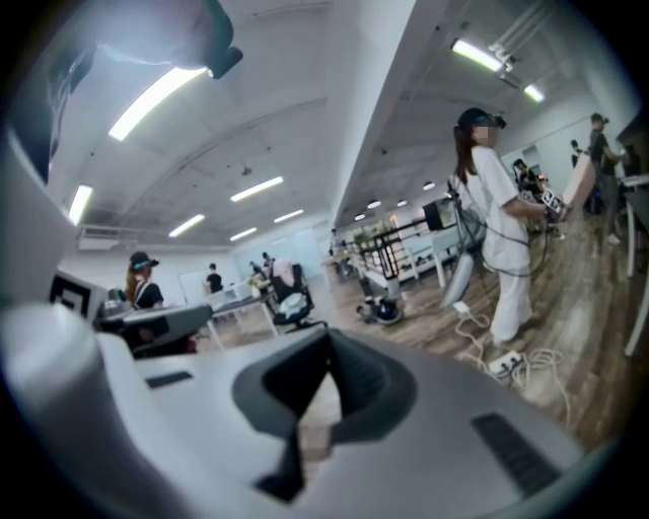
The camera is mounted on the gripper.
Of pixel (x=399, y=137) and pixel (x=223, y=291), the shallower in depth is pixel (x=223, y=291).
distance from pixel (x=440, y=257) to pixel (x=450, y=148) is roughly 4.1 m
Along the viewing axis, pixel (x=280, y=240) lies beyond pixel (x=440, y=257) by 2.7 m.
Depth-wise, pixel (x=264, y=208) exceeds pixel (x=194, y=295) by 2.3 m.
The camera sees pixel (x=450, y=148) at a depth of 3.6 m.
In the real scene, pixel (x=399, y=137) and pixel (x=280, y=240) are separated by 4.9 m, point to point.
